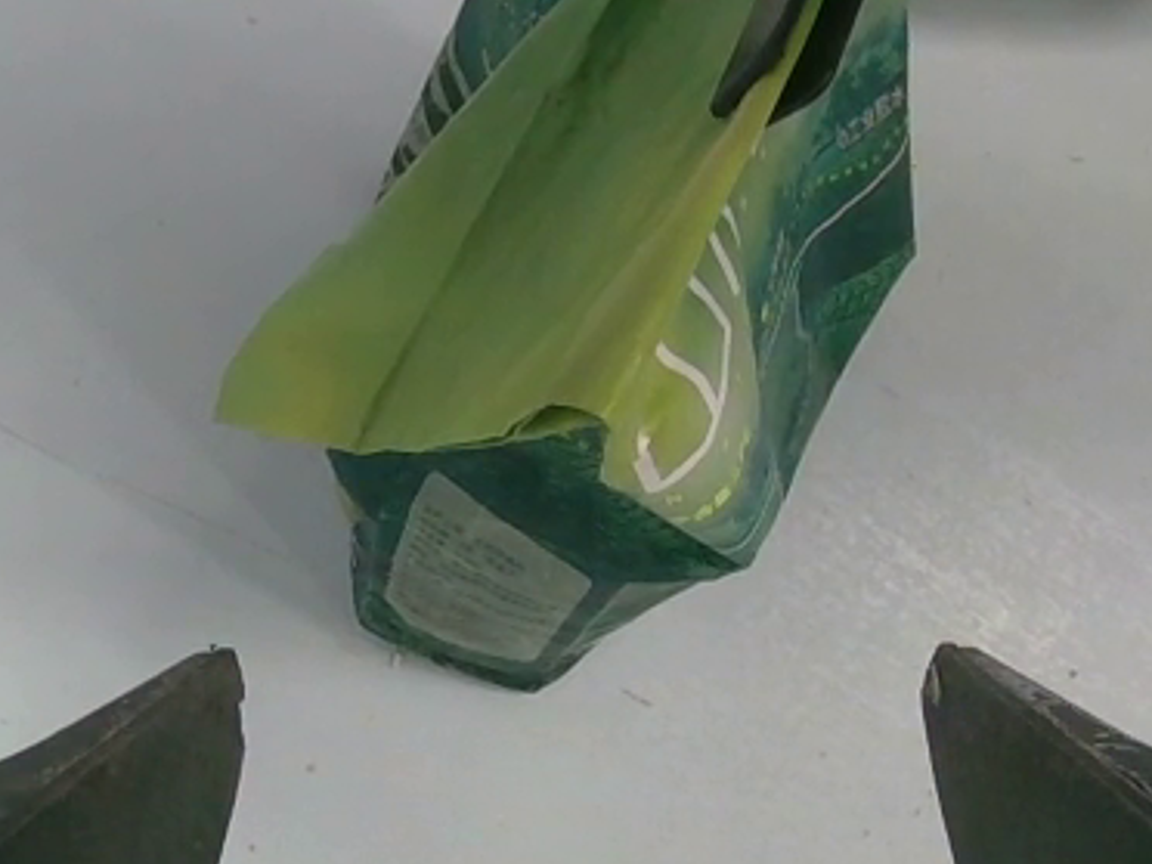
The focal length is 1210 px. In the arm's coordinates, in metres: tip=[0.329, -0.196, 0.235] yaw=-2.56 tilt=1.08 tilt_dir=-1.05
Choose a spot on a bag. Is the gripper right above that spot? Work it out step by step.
Bag: pixel (565, 363)
Where the gripper would land: (518, 717)
Error right in the image: about 0.000 m
Error up in the image: about 0.044 m
Image right, in the arm's axes = (cos(yaw), sin(yaw)) = (cos(-2.56), sin(-2.56)) = (-0.836, -0.549)
Image up, in the arm's axes = (-sin(yaw), cos(yaw)) = (0.549, -0.836)
Move = error right * image right + error up * image up = 0.000 * (-0.836, -0.549) + 0.044 * (0.549, -0.836) = (0.024, -0.037) m
Target = tip + move = (0.329, -0.196) + (0.024, -0.037) = (0.353, -0.233) m
Distance to move = sqrt(0.024^2 + (-0.037)^2) = 0.044 m
Lined up (within 0.02 m)? 0.044 >= 0.02, so no
